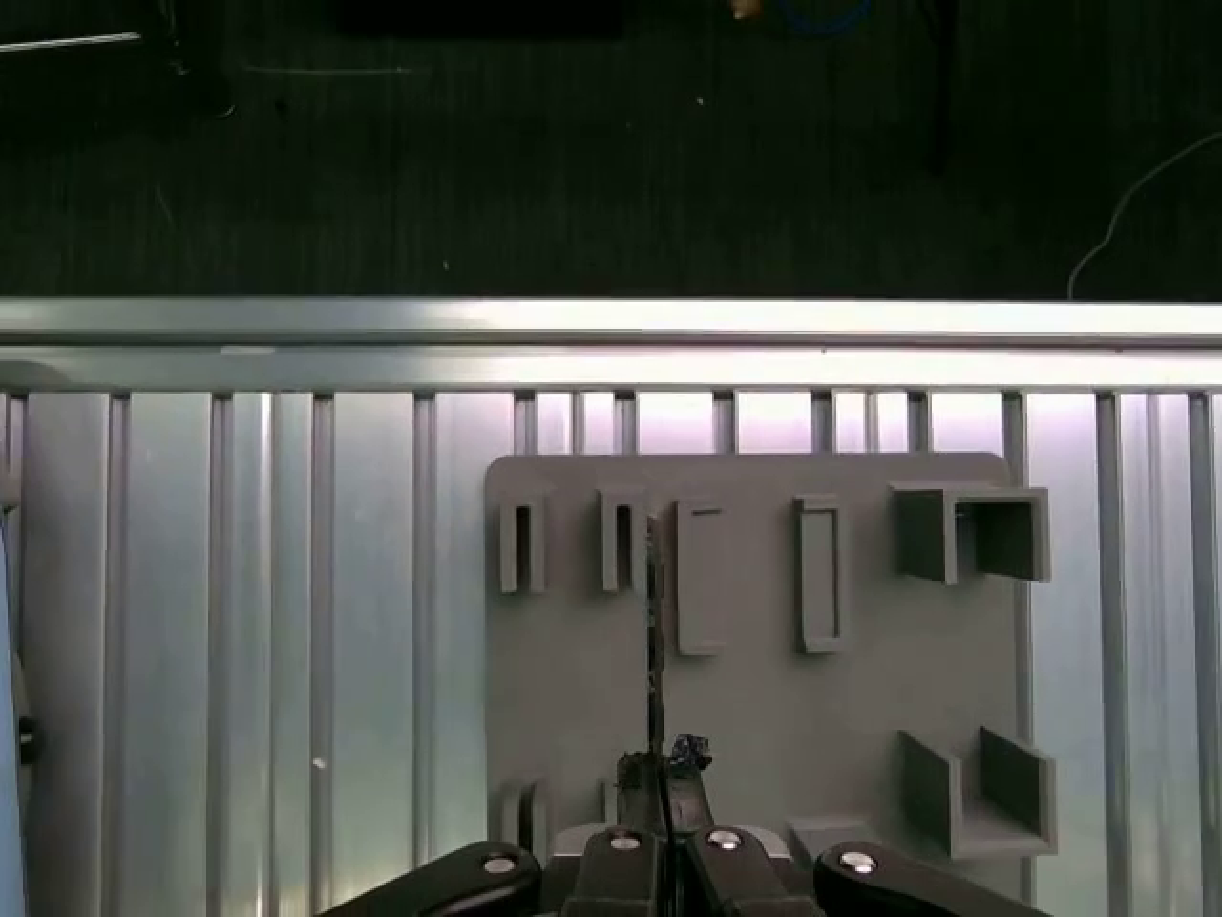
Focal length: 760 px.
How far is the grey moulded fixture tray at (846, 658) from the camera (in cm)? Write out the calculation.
Physical size ≈ 21.6 cm
Edge pixels: (487, 677), (1027, 672)
Size in pixels = sqrt((1027 - 487)^2 + (677 - 672)^2) = 540 px
Distance = focal length * physical size / size in pixels = 760 * 21.6 / 540 = 30.4 cm
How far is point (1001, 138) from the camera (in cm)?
115.9
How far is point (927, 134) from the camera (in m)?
1.150
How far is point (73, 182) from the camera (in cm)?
109.5
